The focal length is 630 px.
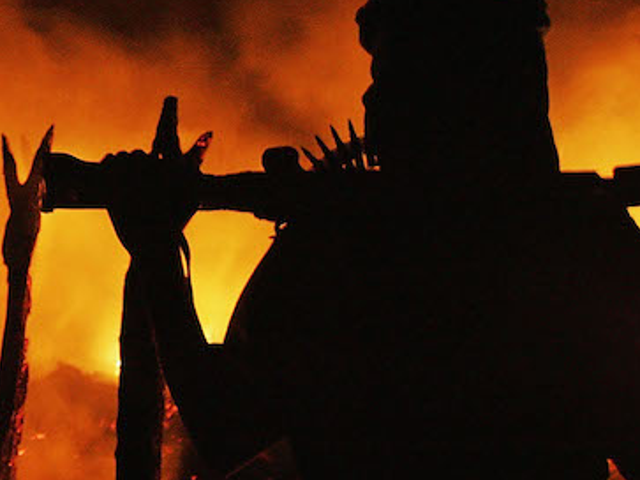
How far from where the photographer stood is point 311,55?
1954 centimetres

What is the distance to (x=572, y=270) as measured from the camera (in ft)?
8.21

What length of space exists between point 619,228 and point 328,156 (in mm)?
1130

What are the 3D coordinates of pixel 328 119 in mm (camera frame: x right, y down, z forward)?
(-97, -3666, 20089)

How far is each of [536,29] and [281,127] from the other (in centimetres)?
1804

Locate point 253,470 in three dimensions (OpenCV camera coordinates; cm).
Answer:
(-146, 444, 1254)

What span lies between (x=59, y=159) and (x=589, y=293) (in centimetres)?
191

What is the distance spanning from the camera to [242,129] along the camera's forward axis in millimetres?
20262

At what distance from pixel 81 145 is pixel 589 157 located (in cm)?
1324

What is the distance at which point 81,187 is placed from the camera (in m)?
2.32

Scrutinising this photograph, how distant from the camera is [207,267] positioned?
2048 cm

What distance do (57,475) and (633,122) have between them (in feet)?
52.6

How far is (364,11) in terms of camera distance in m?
2.68

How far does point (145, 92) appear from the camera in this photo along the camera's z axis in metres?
19.0

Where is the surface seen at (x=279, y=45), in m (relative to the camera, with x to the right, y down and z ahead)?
(-1.48, -5.87, 19.47)

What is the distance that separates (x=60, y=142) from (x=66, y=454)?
947cm

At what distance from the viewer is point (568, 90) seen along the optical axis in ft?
61.8

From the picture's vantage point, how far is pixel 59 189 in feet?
7.58
